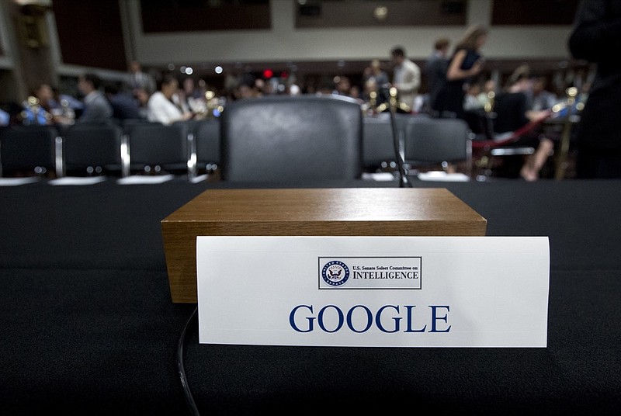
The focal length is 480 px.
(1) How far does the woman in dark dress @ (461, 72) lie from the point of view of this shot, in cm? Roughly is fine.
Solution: About 395 cm from the camera.
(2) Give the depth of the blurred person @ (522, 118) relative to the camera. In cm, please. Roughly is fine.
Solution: About 484 cm from the camera.
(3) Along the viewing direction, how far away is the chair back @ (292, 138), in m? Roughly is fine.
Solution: Roughly 1.64 m.
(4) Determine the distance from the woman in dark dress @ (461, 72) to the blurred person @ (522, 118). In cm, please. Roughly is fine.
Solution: ~127 cm
